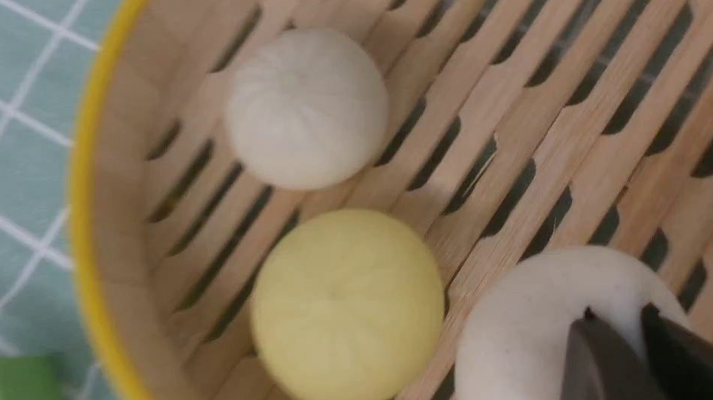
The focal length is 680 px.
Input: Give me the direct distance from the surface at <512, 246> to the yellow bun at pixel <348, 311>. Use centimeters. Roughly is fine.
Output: 6cm
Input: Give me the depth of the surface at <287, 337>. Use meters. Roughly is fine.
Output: 0.21m
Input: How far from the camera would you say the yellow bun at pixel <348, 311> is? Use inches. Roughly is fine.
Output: 8in
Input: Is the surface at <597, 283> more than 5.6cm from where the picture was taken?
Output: yes
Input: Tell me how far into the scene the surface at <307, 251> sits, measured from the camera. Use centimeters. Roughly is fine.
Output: 22cm
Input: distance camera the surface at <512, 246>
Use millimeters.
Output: 229mm
